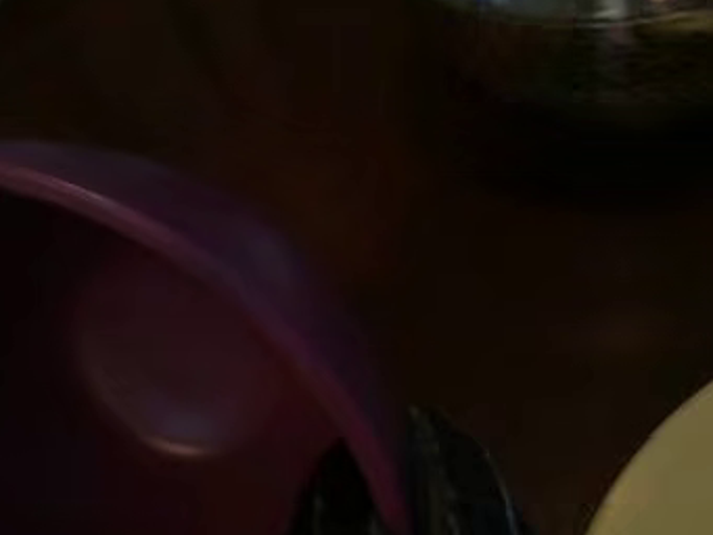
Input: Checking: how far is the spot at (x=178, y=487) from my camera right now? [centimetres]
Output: 14.2 centimetres
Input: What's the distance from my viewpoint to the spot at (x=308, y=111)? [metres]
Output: 0.347 metres
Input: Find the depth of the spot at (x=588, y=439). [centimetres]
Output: 22.3 centimetres
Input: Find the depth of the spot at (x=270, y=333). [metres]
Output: 0.075 metres
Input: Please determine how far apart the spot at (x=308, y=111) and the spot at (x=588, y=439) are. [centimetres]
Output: 18.1 centimetres
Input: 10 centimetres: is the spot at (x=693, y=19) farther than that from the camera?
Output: yes
